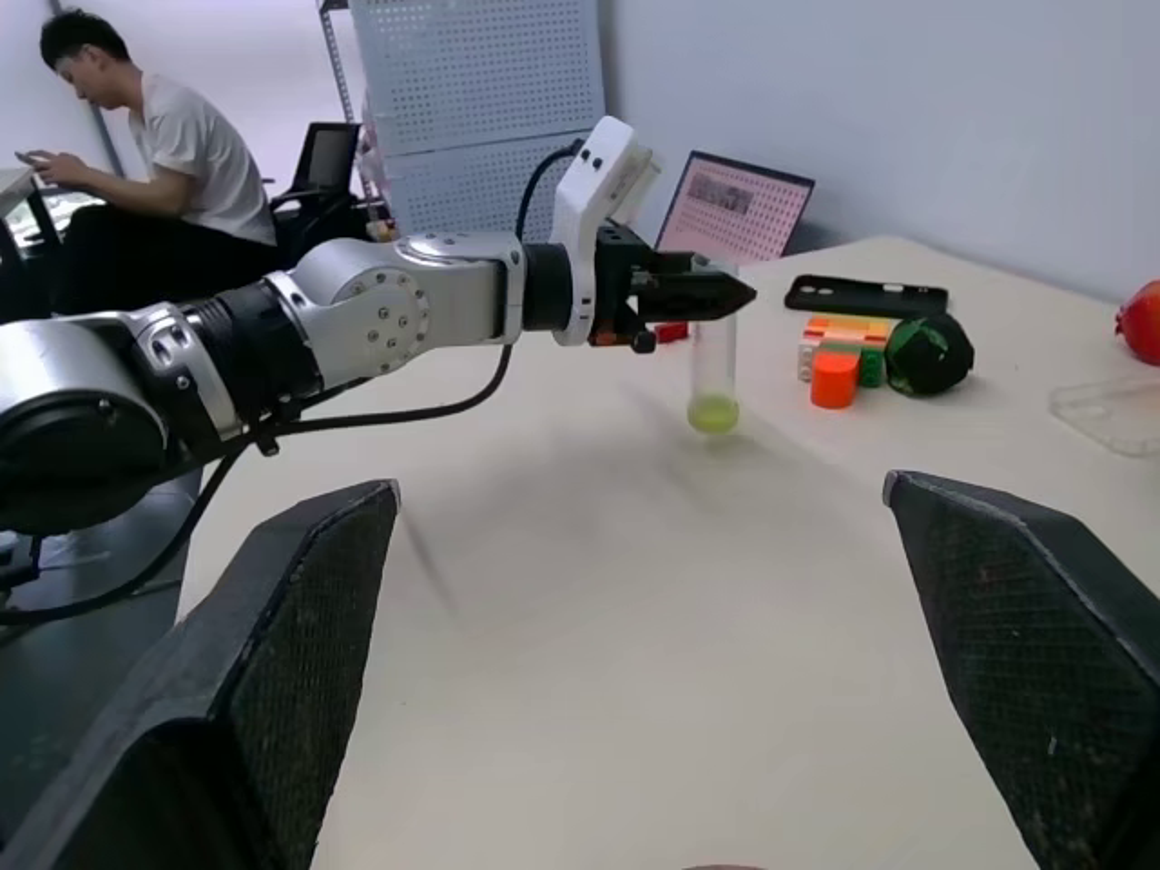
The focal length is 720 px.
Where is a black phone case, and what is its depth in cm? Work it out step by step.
Location: (811, 294)
Opposite edges: (790, 291), (946, 306)
Apparent size = √((946 − 790)² + (306 − 291)²) = 157 px
Real size ≈ 14.2 cm
Depth = focal length × real size / apparent size = 720 × 14.2 / 157 = 65.1 cm
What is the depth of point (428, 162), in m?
1.355
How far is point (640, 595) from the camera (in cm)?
37.2
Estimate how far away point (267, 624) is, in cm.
6.4
